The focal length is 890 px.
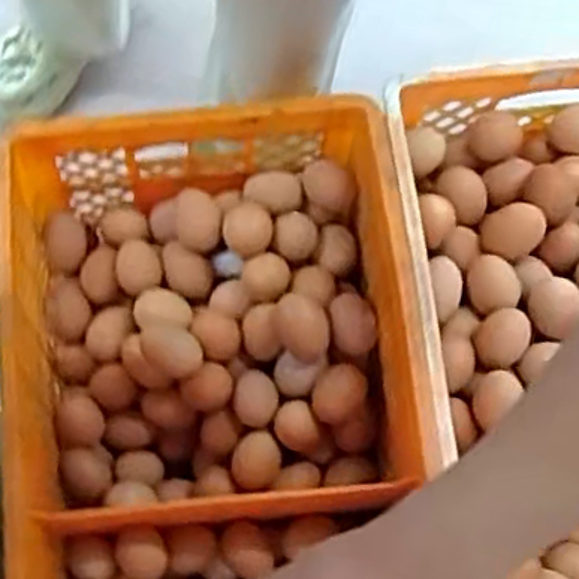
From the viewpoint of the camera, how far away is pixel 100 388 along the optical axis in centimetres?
81.8

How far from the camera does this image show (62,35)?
3.748 ft

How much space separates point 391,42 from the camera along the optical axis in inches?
62.24

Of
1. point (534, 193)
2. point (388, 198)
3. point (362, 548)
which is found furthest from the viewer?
point (534, 193)

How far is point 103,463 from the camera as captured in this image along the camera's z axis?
31.26 inches

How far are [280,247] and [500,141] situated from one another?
0.724 feet

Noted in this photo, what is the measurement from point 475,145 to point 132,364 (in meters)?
0.366

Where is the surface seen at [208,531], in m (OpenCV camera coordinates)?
(-0.072, 0.216, 0.769)

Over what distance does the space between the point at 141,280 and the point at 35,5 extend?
50.0 cm

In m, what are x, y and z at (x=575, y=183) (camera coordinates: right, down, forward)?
(0.245, -0.089, 0.808)

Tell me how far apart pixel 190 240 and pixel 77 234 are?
4.47 inches

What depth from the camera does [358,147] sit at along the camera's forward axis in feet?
2.647

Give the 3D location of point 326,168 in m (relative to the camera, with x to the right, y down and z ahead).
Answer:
(0.033, -0.110, 0.848)

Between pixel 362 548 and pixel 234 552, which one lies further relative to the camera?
pixel 234 552

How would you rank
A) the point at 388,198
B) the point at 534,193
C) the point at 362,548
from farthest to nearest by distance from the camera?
1. the point at 534,193
2. the point at 388,198
3. the point at 362,548

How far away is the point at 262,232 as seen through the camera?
798 millimetres

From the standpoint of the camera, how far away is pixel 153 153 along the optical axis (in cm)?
78.7

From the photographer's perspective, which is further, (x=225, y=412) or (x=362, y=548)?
(x=225, y=412)

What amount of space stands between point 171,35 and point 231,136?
0.620 metres

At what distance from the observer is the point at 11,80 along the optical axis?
122.5cm

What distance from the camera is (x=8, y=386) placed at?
2.106 ft

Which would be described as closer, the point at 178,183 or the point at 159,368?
the point at 159,368

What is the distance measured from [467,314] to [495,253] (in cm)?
6.2
